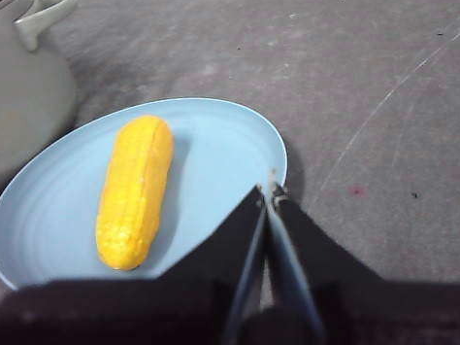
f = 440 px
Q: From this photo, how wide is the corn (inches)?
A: Best guess: 1.5 inches.
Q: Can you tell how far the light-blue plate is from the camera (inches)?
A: I'd say 13.9 inches.
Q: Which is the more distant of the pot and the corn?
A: the pot
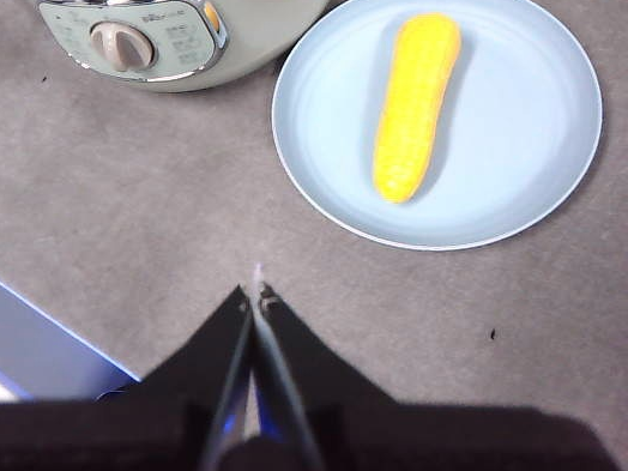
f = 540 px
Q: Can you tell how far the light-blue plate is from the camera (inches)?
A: I'd say 13.8 inches.
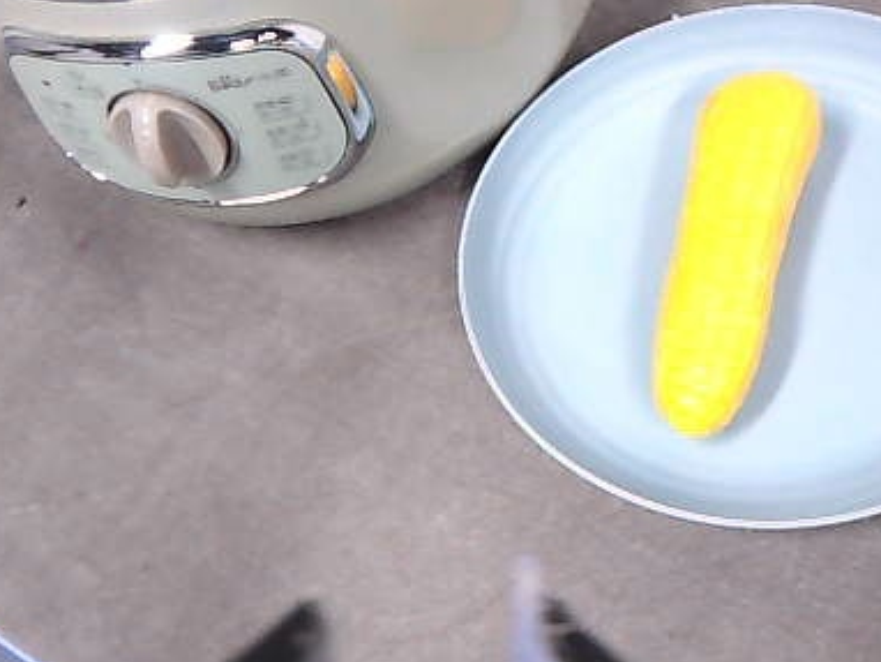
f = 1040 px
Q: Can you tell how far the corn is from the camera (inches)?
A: I'd say 13.7 inches.
